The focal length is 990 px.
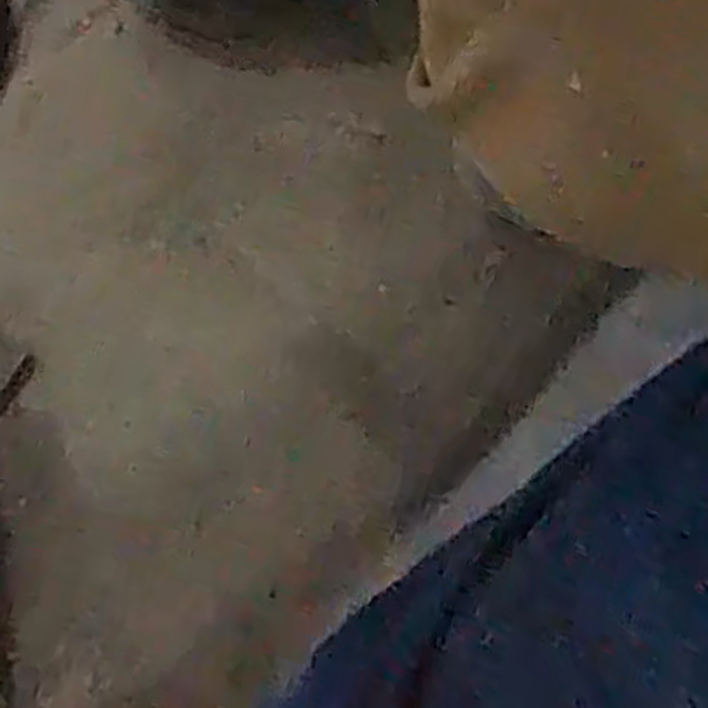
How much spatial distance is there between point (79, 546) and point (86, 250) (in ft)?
0.462

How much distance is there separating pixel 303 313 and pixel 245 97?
0.116 m

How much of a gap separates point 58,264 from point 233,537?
15.6cm

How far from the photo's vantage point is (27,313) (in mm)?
474

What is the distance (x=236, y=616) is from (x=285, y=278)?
0.159 metres

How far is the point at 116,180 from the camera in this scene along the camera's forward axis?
48.7 centimetres

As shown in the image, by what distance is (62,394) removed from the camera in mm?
473

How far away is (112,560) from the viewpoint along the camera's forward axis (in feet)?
1.511

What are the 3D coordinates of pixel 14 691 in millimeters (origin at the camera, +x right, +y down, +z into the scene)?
(-143, 138, 426)

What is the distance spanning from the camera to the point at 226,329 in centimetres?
49.5

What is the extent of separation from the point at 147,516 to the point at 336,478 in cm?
9.0

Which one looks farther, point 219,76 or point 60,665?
point 219,76

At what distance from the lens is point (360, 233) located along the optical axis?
0.498 m

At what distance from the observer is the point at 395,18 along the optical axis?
0.489 m

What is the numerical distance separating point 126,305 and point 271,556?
0.454ft

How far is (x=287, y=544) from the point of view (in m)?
0.469

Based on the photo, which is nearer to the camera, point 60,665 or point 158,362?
point 60,665

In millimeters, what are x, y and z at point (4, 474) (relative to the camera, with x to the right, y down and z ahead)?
(-163, 55, 455)

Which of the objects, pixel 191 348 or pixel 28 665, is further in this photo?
pixel 191 348

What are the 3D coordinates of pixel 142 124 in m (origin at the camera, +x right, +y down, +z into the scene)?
(-0.110, -0.118, 0.489)

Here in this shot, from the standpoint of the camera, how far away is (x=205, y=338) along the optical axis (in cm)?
49.4
